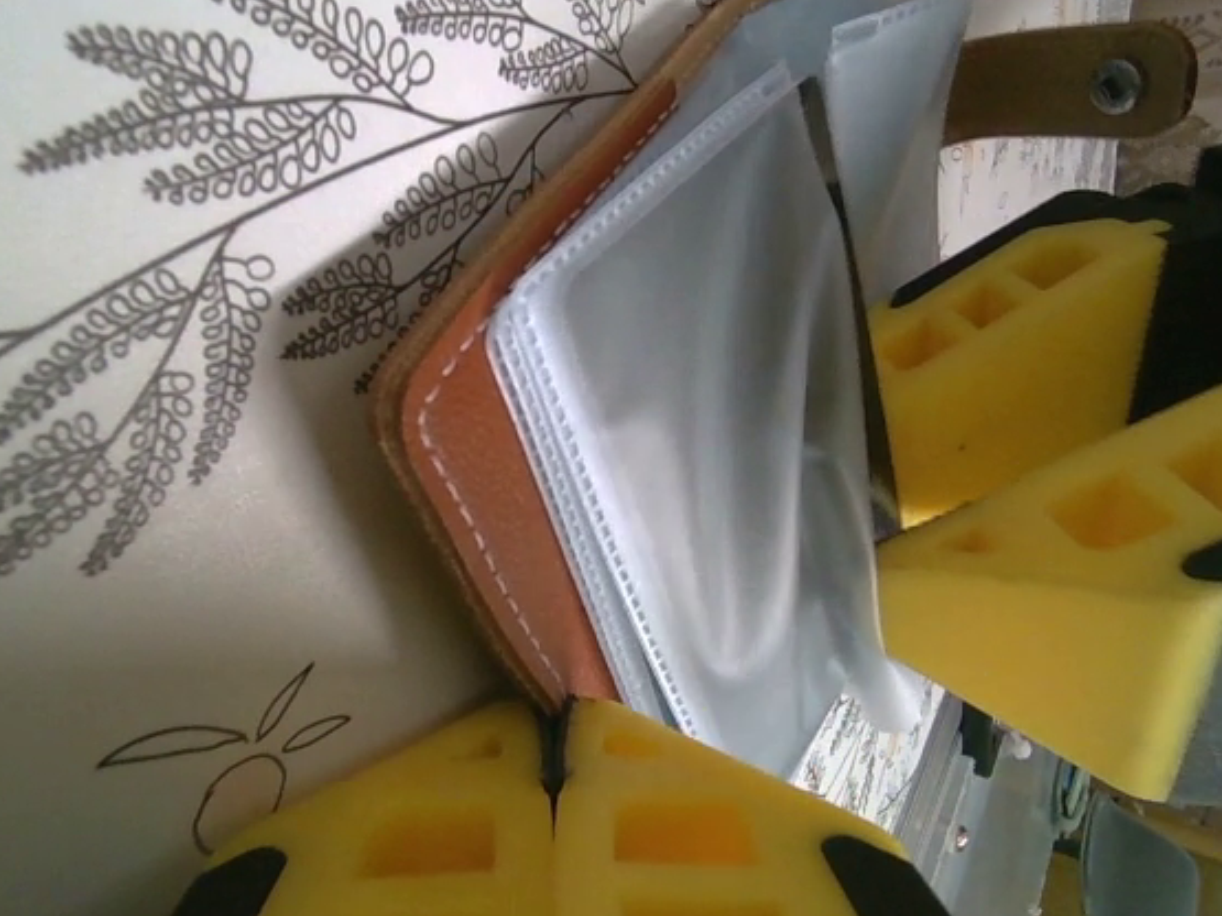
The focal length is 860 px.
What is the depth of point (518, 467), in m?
0.077
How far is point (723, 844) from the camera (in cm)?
7.0
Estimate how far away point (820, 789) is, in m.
0.197
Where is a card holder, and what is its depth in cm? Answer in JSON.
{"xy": [454, 445], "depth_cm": 7.0}
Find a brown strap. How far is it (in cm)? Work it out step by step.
Position in the image: (1115, 82)
Opposite edges: (1069, 26), (1072, 134)
Span in the image = √((1072 - 1069)² + (134 - 26)²) = 108 px
Actual span ≈ 2.0 cm
Distance from the camera = focal length · actual span / span in the image = 860 · 2.0 / 108 = 15.9 cm
